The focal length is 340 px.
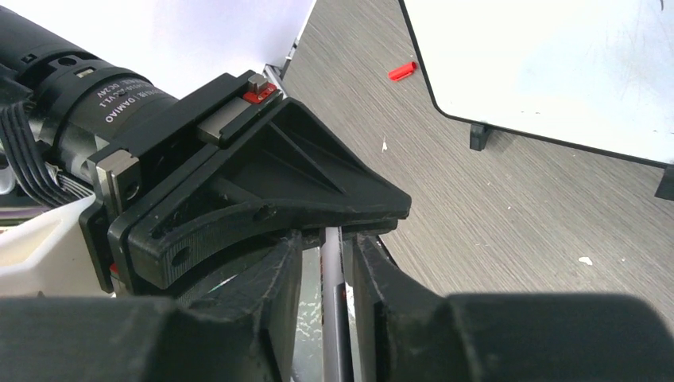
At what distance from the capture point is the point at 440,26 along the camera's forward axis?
30.1cm

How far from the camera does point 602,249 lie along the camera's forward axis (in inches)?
11.91

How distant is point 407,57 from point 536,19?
245 millimetres

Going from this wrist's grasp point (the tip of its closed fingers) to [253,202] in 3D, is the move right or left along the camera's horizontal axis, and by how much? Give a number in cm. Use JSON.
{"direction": "left", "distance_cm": 2.5}

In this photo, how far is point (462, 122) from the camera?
0.41 meters

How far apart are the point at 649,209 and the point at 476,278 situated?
172 millimetres

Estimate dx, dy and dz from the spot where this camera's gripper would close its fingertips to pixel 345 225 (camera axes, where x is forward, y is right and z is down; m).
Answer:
(0.009, 0.009, -0.004)

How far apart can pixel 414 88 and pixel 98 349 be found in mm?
476

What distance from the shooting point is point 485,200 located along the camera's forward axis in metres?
0.39

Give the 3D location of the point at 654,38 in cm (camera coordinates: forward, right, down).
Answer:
(19.7, 18.6, -9.1)

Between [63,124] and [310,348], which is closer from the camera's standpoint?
[63,124]

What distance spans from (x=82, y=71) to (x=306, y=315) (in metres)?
0.60

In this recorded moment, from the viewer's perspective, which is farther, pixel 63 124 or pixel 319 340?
pixel 319 340

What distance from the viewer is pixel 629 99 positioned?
23.3 centimetres

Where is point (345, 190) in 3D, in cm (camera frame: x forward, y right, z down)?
(15.6, 0.6, -0.2)

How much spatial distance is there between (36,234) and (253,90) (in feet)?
0.30

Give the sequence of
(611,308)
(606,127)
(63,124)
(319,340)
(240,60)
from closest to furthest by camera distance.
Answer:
(611,308), (63,124), (606,127), (319,340), (240,60)

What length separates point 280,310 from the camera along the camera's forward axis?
0.08 meters

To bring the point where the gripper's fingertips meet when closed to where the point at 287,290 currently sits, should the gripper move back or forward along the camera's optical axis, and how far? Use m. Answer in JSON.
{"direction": "back", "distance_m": 0.052}

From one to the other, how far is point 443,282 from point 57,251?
408mm

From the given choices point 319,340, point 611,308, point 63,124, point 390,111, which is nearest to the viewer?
point 611,308

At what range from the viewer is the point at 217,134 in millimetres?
127

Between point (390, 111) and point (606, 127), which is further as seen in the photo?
point (390, 111)

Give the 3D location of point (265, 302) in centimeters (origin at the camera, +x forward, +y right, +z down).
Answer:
(7.4, -1.5, 2.3)

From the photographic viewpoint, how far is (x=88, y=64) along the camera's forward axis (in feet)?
0.45

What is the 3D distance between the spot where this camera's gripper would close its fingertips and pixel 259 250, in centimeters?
2.9

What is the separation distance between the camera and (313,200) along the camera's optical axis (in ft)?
0.48
